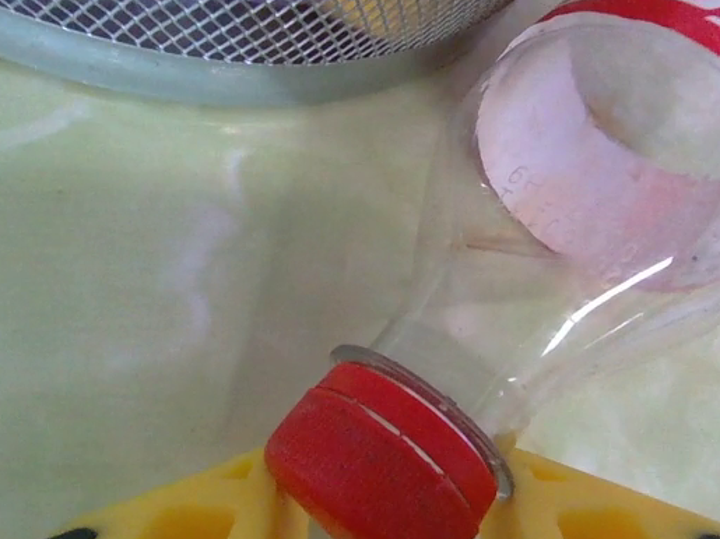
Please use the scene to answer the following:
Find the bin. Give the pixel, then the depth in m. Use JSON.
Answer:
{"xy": [221, 9], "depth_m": 0.092}

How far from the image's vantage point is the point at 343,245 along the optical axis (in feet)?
0.387

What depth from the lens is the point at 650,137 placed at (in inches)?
3.51

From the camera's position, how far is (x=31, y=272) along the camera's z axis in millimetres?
98

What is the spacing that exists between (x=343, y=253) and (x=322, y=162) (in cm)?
2.1

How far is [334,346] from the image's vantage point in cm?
11.1

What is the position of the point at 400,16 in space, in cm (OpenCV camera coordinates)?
(0.8, -5.0, 10.7)

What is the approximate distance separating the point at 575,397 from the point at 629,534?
0.064 m

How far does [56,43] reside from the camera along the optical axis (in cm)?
9.9

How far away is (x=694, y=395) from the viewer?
13.8 cm

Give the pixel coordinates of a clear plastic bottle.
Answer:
[639,175]

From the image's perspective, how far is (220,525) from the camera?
7.1cm

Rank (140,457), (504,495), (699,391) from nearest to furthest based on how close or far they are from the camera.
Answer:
1. (504,495)
2. (140,457)
3. (699,391)

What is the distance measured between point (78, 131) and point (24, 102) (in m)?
0.011

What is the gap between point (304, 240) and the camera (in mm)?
115

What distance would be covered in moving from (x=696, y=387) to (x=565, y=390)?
44 mm

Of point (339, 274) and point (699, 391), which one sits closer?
point (339, 274)

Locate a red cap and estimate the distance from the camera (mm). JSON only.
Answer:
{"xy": [380, 474], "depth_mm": 67}

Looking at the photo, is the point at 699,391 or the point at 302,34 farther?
the point at 699,391

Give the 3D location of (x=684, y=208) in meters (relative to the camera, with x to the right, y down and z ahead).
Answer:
(0.054, -0.010, 0.088)
